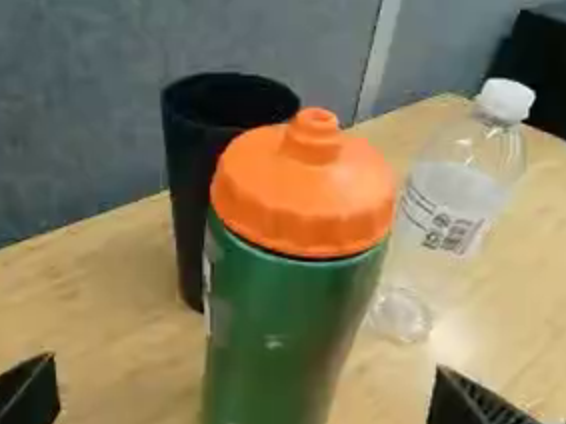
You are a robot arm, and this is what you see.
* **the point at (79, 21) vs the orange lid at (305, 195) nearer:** The orange lid at (305, 195).
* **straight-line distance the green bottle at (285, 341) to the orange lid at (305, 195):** 61 mm.
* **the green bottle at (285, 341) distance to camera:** 183 mm.
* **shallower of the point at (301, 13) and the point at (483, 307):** The point at (483, 307).
